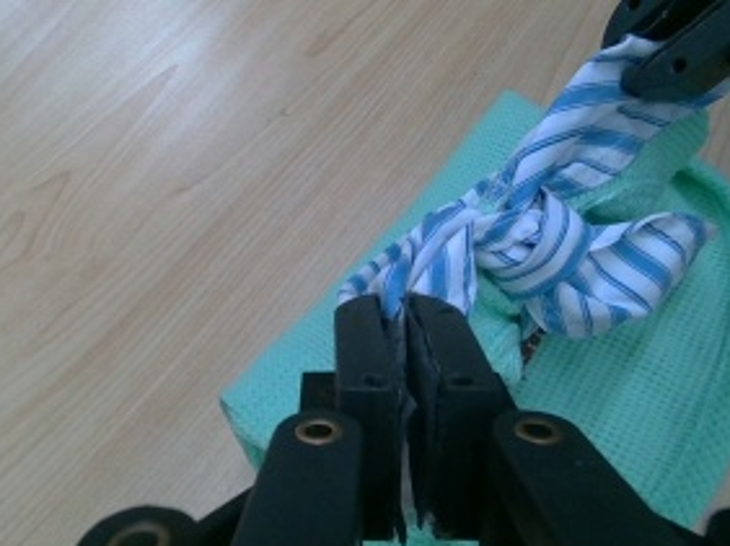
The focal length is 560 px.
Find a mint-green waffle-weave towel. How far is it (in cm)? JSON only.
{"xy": [656, 381], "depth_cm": 17.5}
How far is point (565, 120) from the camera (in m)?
0.133
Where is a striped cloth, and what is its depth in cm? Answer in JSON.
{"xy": [591, 275], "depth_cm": 12.0}
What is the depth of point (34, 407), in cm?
19.2
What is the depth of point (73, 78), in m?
0.261
